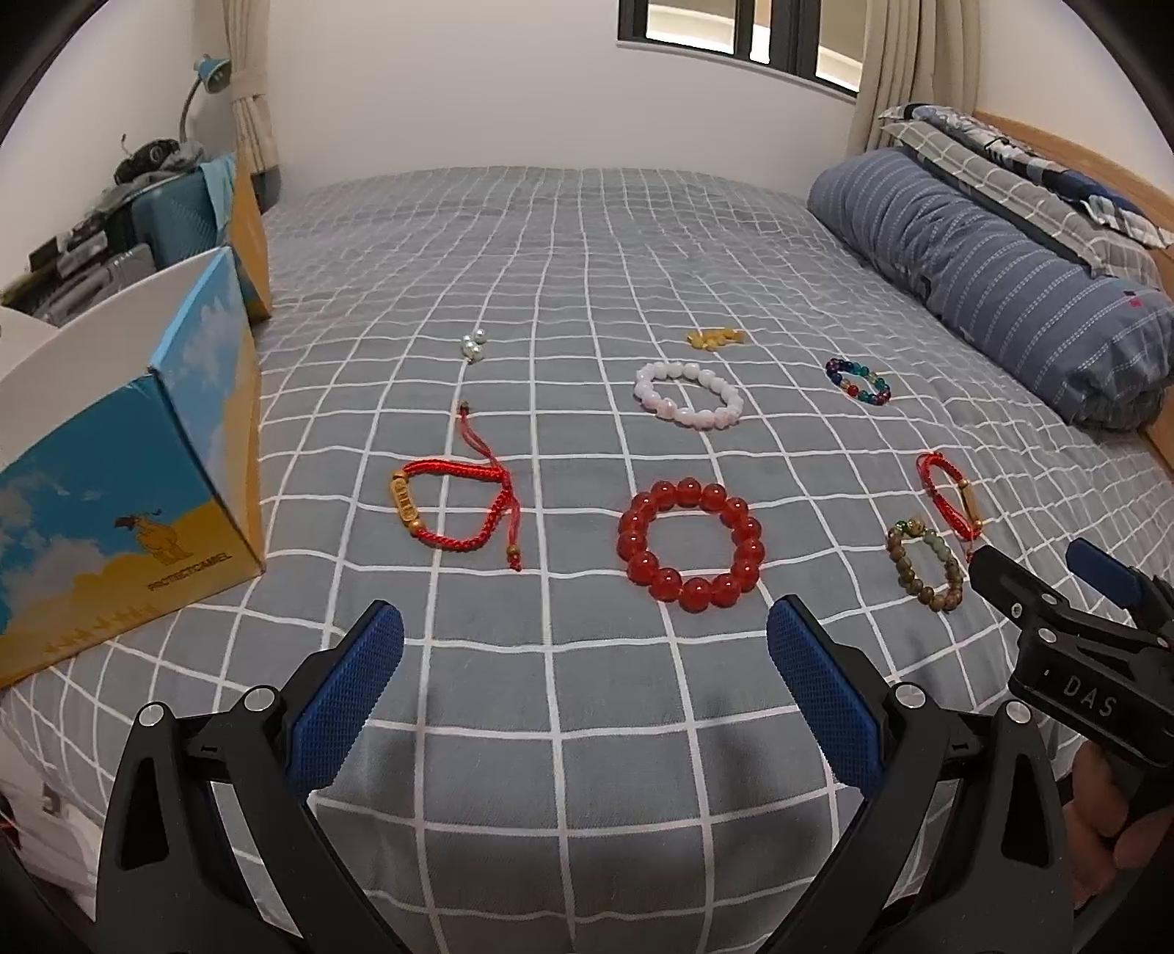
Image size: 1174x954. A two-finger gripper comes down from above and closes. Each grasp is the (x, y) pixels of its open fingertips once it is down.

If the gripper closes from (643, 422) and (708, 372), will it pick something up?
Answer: Yes

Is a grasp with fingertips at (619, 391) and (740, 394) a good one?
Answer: Yes

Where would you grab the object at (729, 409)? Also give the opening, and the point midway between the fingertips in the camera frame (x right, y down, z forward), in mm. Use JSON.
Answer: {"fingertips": [[623, 382], [754, 415]], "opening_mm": 90, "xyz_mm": [69, -56, 289]}

